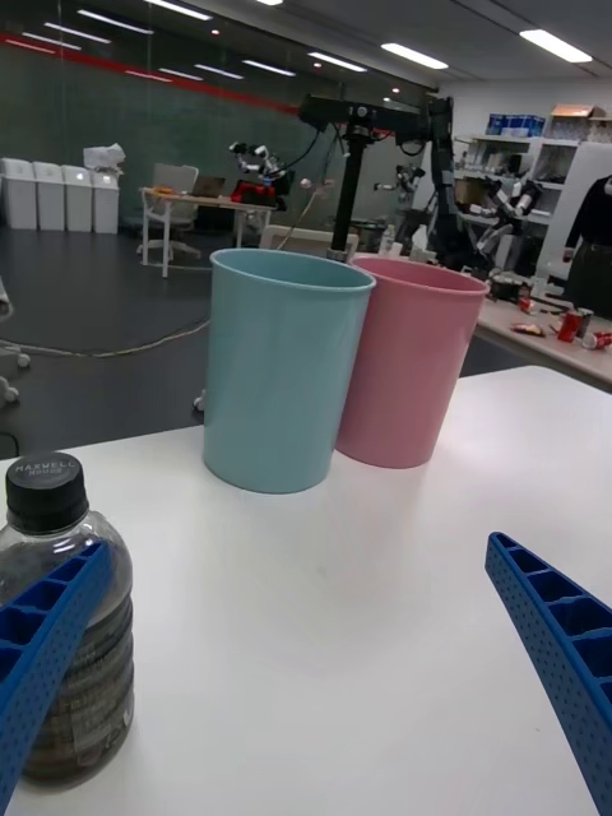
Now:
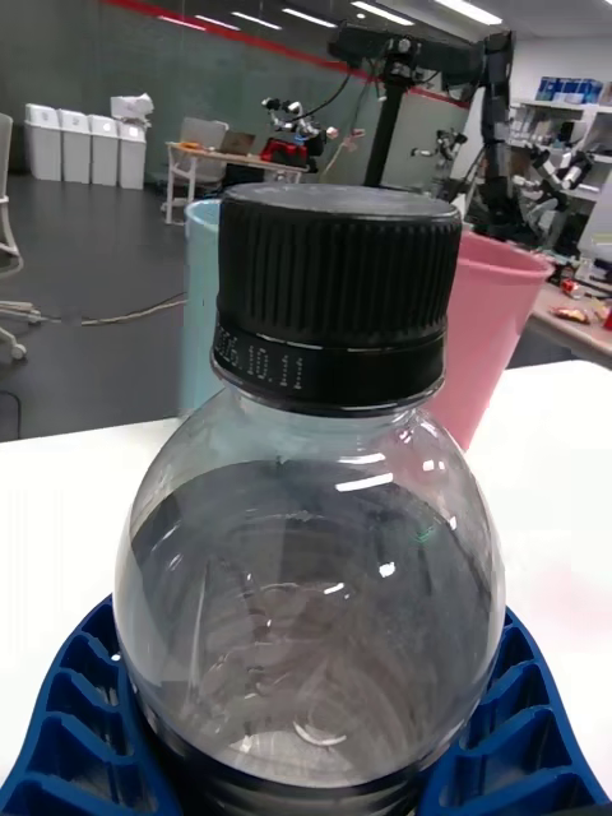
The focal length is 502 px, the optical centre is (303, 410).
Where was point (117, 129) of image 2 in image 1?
[91, 178]
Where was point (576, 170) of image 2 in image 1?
[527, 197]
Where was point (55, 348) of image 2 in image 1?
[45, 389]
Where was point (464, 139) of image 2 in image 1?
[423, 173]
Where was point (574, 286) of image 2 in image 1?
[530, 303]
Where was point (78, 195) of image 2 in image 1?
[54, 242]
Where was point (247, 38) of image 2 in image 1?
[211, 88]
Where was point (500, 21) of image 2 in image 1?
[446, 66]
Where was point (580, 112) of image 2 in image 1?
[527, 145]
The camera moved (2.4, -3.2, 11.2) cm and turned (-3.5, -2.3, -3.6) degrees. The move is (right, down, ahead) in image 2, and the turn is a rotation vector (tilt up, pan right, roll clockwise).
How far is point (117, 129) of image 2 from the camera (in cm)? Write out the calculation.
In image 1: (91, 178)
Lens distortion: small
Without the rotation = (91, 178) rotated by (3.5, 2.3, 3.6) degrees = (124, 131)
Shift in x = 124 - 117 = 7 px, too small to triangulate
Depth ~ 548.5 cm
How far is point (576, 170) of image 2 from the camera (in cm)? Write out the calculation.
In image 1: (527, 197)
Lens distortion: small
Without the rotation = (527, 197) rotated by (3.5, 2.3, 3.6) degrees = (573, 171)
Shift in x = 573 - 576 = -3 px, too small to triangulate
Depth ~ 425.1 cm
